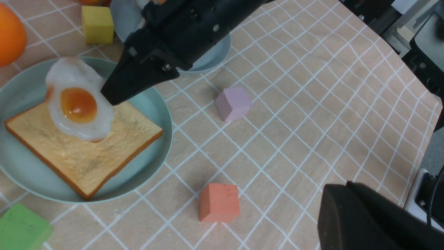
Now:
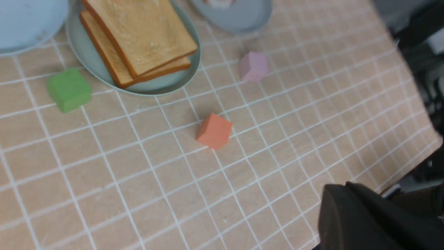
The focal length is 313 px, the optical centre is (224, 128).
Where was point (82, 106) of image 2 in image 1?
[45, 243]
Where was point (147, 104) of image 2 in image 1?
[127, 202]
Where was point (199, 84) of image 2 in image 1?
[180, 148]
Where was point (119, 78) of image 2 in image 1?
[81, 188]
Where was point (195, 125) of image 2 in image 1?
[193, 201]
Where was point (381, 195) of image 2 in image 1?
[414, 188]
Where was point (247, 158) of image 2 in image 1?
[265, 215]
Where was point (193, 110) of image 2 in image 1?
[184, 184]
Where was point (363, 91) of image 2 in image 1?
[351, 81]
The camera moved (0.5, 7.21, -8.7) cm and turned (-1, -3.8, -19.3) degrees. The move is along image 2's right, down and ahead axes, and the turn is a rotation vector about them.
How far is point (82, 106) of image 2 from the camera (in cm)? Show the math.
In image 1: (45, 243)
Lens distortion: small
Corrected for the turn = (45, 243) rotated by (1, 3.8, 19.3) degrees = (47, 173)
Disparity in y = 173 - 106 = 67 px
Pixels from centre = 173 - 128 = 45 px
Depth = (focal length * move down - pixels from centre * move ahead) / disparity = (313 * 7.21 - 45 * (-8.7)) / 67 = (2256.73 - (-391.5)) / 67 = 2648.23 / 67 = 39.5 cm
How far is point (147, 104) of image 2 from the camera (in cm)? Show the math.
In image 1: (127, 202)
Lens distortion: small
Corrected for the turn = (127, 202) rotated by (1, 3.8, 19.3) degrees = (132, 163)
Disparity in y = 163 - 104 = 59 px
Pixels from centre = 163 - 128 = 35 px
Depth = (focal length * move down - pixels from centre * move ahead) / disparity = (313 * 7.21 - 35 * (-8.7)) / 59 = (2256.73 - (-304.5)) / 59 = 2561.23 / 59 = 43.4 cm
